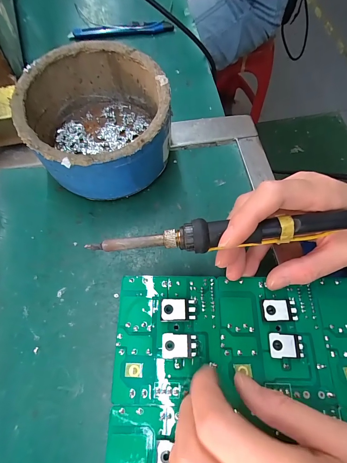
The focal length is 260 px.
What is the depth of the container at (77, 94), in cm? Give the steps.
Opposite edges: (11, 114), (172, 114)
Real size ~ 14.4 cm
Size in the image = 172 - 11 = 161 px
Depth = focal length * real size / size in the image = 260 * 14.4 / 161 = 23.3 cm
